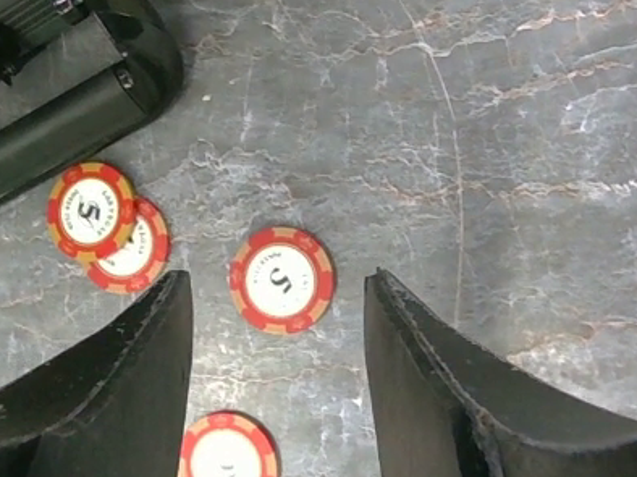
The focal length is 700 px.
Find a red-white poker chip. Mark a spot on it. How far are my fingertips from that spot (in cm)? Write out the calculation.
Where the fingertips would meet: pixel (276, 283), depth ≈ 15.0 cm
Red-white poker chip: pixel (89, 214), depth ≈ 28.0 cm
Forward = object depth - fingertip depth = 28.0 - 15.0 = 13.0 cm
Right of the fingertips ≈ -7.6 cm
Down from the fingertips ≈ -1.3 cm
Total distance = sqrt(forward^2 + right^2 + down^2) = sqrt(13.0^2 + (-7.6)^2 + (-1.3)^2) = 15.1 cm
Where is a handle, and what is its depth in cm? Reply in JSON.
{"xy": [118, 101], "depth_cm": 26.3}
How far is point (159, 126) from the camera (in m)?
0.281
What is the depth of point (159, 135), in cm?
28.1
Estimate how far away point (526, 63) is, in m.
0.245
